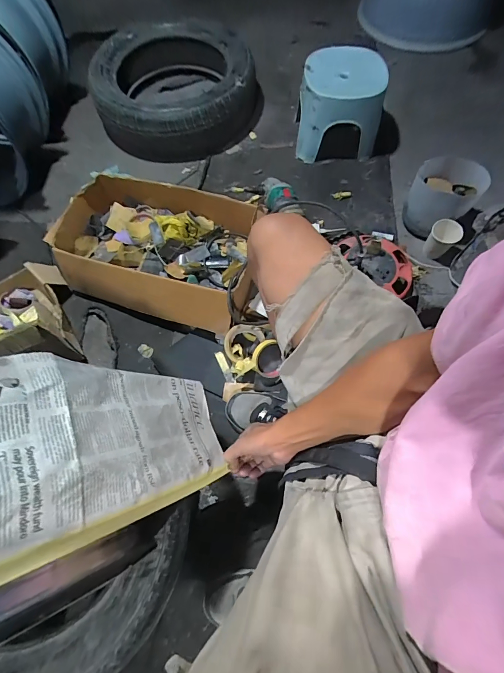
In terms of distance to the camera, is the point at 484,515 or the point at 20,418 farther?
the point at 20,418

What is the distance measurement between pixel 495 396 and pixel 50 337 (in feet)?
2.53

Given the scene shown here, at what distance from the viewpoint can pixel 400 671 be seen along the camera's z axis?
1.049 feet

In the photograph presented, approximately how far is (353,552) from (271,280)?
1.091 ft

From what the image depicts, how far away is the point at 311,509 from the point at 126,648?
395 mm

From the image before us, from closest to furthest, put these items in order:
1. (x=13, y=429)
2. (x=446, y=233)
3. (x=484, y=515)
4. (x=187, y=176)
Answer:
(x=484, y=515), (x=13, y=429), (x=446, y=233), (x=187, y=176)

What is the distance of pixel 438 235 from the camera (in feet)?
2.85

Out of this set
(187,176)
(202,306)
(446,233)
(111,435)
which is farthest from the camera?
(187,176)

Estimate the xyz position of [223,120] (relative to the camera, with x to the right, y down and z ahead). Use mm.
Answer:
(-85, -632, 1007)

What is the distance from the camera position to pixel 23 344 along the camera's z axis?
71.0cm

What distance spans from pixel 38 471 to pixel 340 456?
326 millimetres

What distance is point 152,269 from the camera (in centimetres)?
92.1

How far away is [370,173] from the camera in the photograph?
40.59 inches

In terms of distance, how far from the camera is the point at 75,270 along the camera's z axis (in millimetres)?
848

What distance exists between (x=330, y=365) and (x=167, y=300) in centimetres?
44.6

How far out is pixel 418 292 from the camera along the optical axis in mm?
815

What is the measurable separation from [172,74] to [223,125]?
1.144 feet

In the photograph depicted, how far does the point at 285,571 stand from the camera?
14.59 inches

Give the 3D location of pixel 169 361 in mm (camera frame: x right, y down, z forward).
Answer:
(-211, 63, 875)

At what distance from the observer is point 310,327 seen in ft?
1.58

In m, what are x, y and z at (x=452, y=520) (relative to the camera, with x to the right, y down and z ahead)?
(0.173, 0.159, 0.298)

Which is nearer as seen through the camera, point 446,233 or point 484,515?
point 484,515

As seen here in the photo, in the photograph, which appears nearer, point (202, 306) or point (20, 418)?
point (20, 418)
